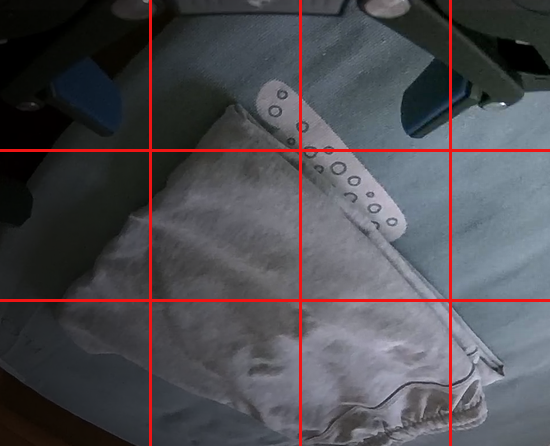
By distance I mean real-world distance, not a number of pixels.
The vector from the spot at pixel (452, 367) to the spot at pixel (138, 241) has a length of 24.6 cm.
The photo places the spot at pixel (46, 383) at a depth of 47.0 cm.
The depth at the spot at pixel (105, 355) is 40.4 cm.
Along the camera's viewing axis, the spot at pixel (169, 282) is 29.9 cm out.
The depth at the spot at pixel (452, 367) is 29.3 cm.
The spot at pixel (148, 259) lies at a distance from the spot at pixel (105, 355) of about 17.5 cm.
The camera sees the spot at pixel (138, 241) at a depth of 29.0 cm.
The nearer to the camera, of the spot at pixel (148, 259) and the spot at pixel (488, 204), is the spot at pixel (488, 204).
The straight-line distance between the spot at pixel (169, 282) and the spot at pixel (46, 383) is 31.8 cm.
